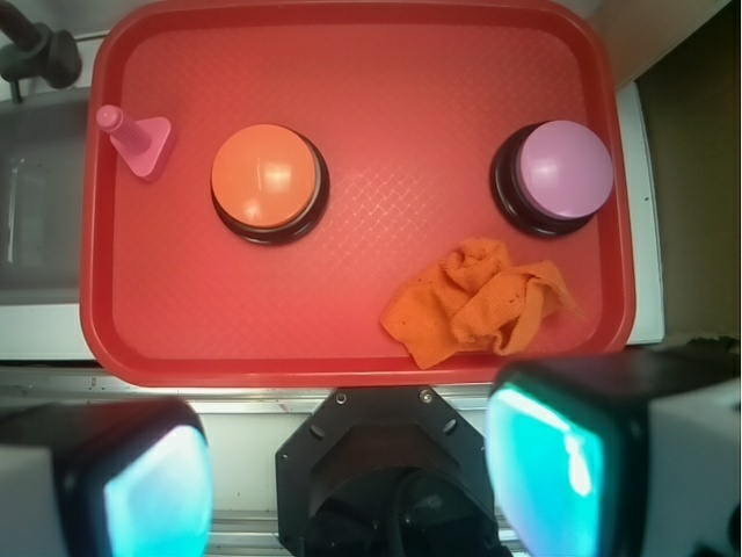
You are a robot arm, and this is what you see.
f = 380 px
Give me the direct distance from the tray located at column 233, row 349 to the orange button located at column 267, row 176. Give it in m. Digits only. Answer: 0.125
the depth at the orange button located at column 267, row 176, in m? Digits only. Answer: 0.257
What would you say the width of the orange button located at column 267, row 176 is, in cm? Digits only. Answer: 8.0
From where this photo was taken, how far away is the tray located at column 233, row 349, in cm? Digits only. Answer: 27.6
